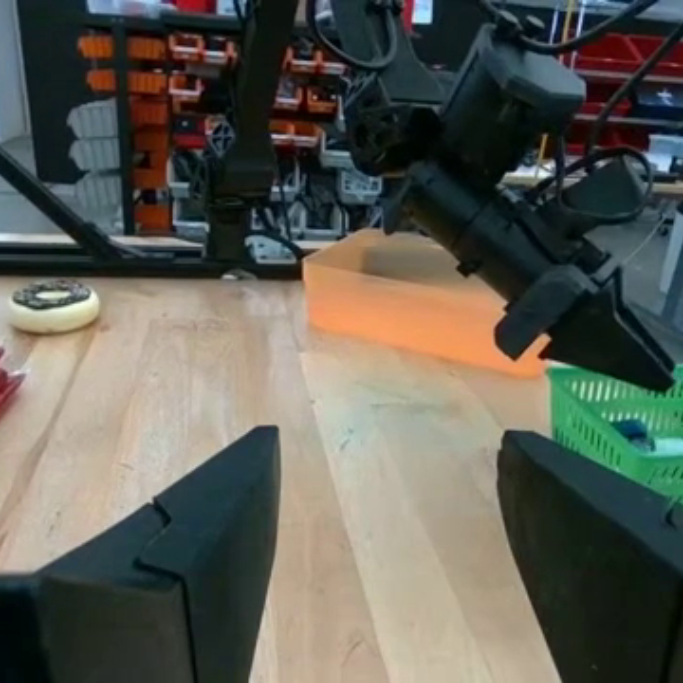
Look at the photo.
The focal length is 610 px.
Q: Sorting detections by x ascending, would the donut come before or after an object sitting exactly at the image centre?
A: before
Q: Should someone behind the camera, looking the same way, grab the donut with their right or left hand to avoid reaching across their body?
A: left
